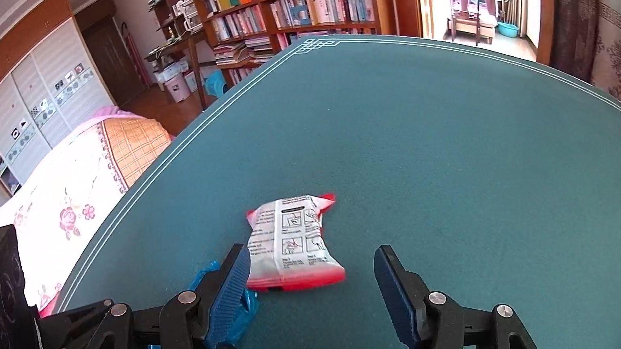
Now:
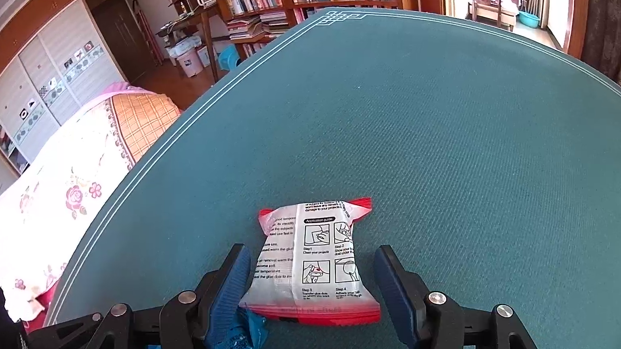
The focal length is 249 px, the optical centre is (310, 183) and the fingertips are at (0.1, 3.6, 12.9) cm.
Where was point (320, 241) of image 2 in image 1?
[294, 224]
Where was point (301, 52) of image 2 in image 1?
[282, 79]
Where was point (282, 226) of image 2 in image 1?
[265, 217]
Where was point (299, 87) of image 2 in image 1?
[278, 111]
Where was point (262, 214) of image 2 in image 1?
[250, 213]
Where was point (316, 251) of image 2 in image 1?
[291, 231]
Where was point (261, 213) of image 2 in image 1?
[249, 213]
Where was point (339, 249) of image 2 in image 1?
[308, 228]
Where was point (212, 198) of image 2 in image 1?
[206, 205]
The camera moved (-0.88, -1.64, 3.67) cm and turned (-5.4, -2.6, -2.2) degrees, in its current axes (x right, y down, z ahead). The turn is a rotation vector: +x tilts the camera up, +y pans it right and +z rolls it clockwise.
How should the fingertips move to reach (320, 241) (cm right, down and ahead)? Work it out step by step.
Match in image 1: (294, 224)
Lens distortion: small
Without the rotation = (294, 224) rotated by (5.4, 2.6, 2.2) degrees = (304, 200)
Shift in y = 200 - 241 = -41 px
Pixels from centre = 200 - 183 = 17 px
Depth = (focal length * move down - pixels from centre * move ahead) / shift = (249 * (-1.64) - 17 * 3.67) / (-41) = (-408.36 - 62.39) / (-41) = -470.75 / (-41) = 11.5 cm
Right of the camera = (x - centre x) * depth / focal length = (320 - 310) * 11.5 / 249 = 0.5 cm
Down from the camera = (y - centre y) * depth / focal length = (241 - 183) * 11.5 / 249 = 2.7 cm
Offset = (right, down, depth) - fingertips = (0.5, 2.7, 11.5) - (0.1, 3.6, 12.9) = (0.4, -0.9, -1.4) cm
Would closing now pinch that exact spot? maybe
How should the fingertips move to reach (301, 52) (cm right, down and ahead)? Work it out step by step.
Match in image 1: (282, 79)
Lens distortion: too large to triangulate
Depth by eye ~ 29.7 cm
Right of the camera ~ -1.2 cm
Down from the camera ~ -17.3 cm
Offset = (right, down, depth) - fingertips = (-1.2, -17.3, 29.7) - (0.1, 3.6, 12.9) = (-1.3, -20.9, 16.8) cm
Would closing now pinch that exact spot? no
